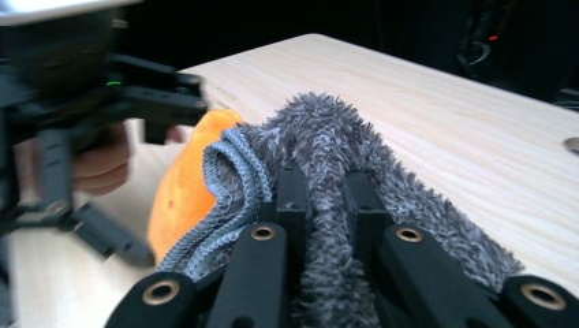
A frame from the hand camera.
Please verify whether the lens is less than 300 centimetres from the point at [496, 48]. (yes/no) yes
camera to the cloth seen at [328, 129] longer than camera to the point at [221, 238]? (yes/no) yes
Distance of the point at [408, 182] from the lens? about 10.3 centimetres
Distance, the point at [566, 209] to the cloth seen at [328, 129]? about 27.9 centimetres
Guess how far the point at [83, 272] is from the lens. about 23.2 centimetres
